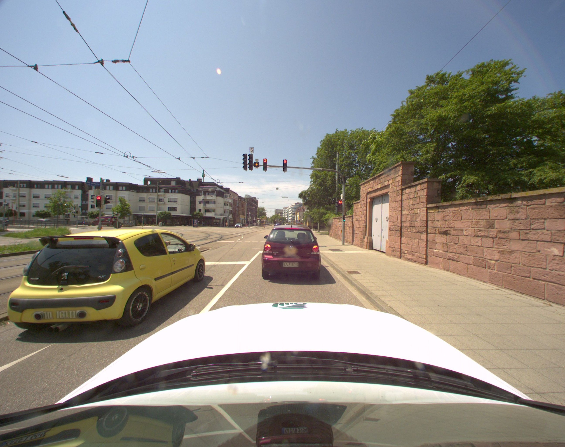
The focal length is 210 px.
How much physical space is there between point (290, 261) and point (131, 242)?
132 inches

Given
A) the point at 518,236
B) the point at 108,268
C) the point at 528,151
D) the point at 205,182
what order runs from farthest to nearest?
the point at 205,182 → the point at 528,151 → the point at 518,236 → the point at 108,268

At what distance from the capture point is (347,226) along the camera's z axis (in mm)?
16393

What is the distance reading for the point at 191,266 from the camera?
5.01m

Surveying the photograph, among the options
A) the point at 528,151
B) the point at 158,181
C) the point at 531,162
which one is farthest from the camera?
the point at 158,181

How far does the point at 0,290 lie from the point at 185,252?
4025mm

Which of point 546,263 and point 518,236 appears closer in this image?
point 546,263

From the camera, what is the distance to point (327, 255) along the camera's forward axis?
959cm

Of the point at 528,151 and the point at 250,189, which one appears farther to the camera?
the point at 250,189

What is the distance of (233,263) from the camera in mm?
7941

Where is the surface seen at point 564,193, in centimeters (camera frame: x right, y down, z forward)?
(462, -47, 352)

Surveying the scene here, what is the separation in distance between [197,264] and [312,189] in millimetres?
21811

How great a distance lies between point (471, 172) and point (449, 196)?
3804 millimetres

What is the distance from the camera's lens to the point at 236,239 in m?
19.8

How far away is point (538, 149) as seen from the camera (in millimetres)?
12576

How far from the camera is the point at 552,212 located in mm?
3666

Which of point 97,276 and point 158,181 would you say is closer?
point 97,276

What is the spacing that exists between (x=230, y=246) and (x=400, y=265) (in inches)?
381

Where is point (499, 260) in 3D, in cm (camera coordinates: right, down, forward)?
(461, 81, 459)

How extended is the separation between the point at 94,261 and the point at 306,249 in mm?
4083

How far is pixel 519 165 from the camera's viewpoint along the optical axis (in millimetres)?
10829

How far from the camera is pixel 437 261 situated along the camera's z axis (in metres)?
6.46

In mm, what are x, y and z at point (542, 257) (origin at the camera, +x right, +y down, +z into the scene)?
(4601, 631, 3803)
